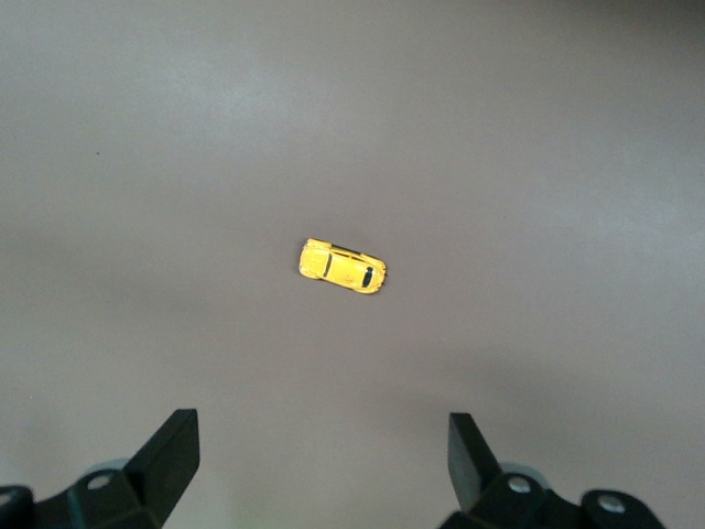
Operator: In 3D, how far are the fingertips from the yellow beetle car?
(a) 28.2 inches (b) 56.2 inches (c) 14.2 inches
Robot: c
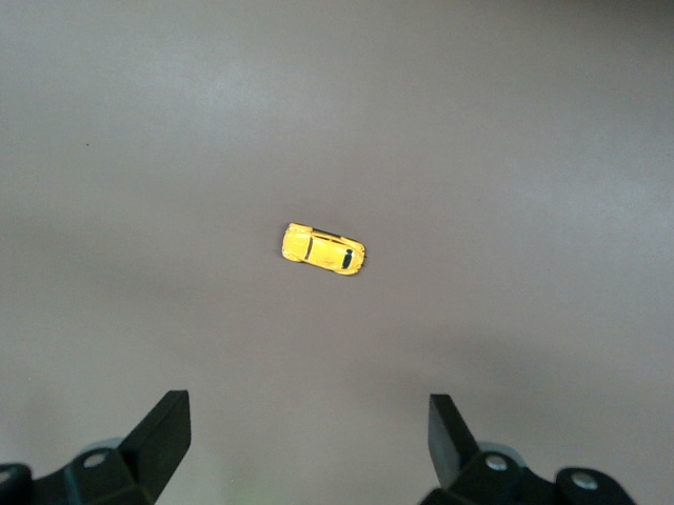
Operator: In 3D, how far are the fingertips from the yellow beetle car?
(a) 14.0 inches (b) 21.8 inches
Robot: a
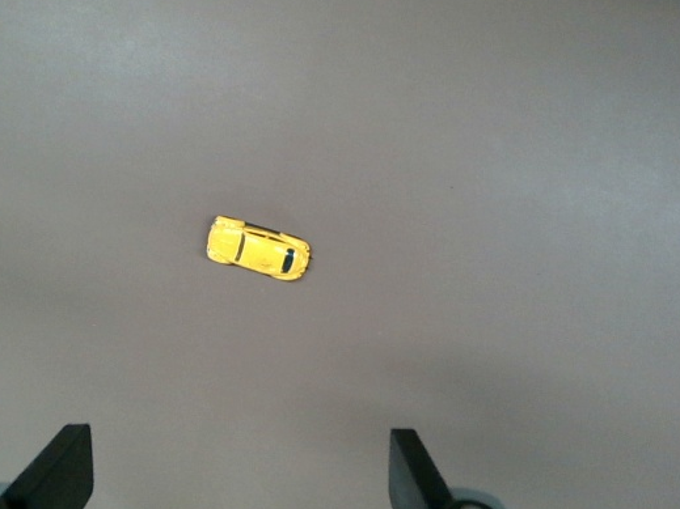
Operator: In 3D, how far are the fingertips from the yellow beetle car?
(a) 24.6 inches (b) 14.3 inches (c) 8.3 inches
Robot: b
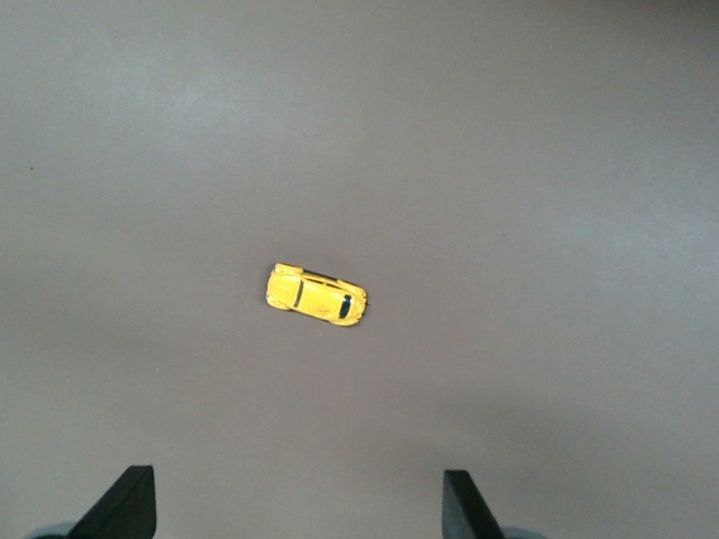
Operator: In 3D, how far are the fingertips from the yellow beetle car?
(a) 14.1 inches (b) 8.6 inches
Robot: a
